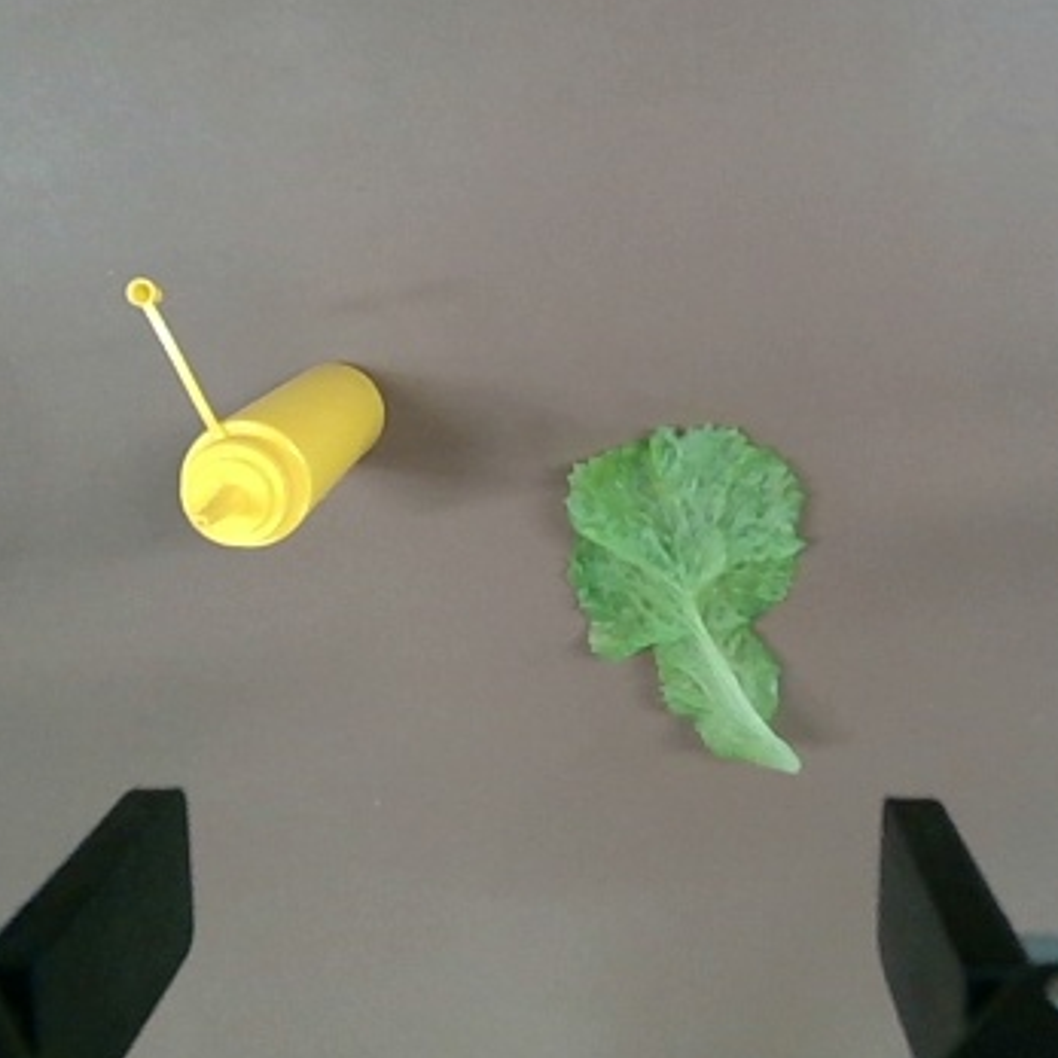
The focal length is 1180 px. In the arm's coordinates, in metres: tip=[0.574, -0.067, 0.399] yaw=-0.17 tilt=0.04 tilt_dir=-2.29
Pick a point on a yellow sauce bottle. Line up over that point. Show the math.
Yellow sauce bottle: at (275, 452)
Where the gripper would land: (607, 399)
Gap right in the picture ≈ -0.115 m
Gap up in the picture ≈ 0.003 m
Picture right, in the arm's axes = (cos(yaw), sin(yaw)) = (cos(-0.17), sin(-0.17)) = (0.986, -0.169)
Picture up, in the arm's axes = (-sin(yaw), cos(yaw)) = (0.169, 0.986)
Move = gap right * picture right + gap up * picture up = -0.115 * (0.986, -0.169) + 0.003 * (0.169, 0.986) = (-0.113, 0.022) m
New position = tip + move = (0.574, -0.067) + (-0.113, 0.022) = (0.461, -0.045) m
Distance to move = sqrt((-0.113)^2 + 0.022^2) = 0.115 m
Lined up before moving (within 0.02 m)? 0.115 >= 0.02, so no
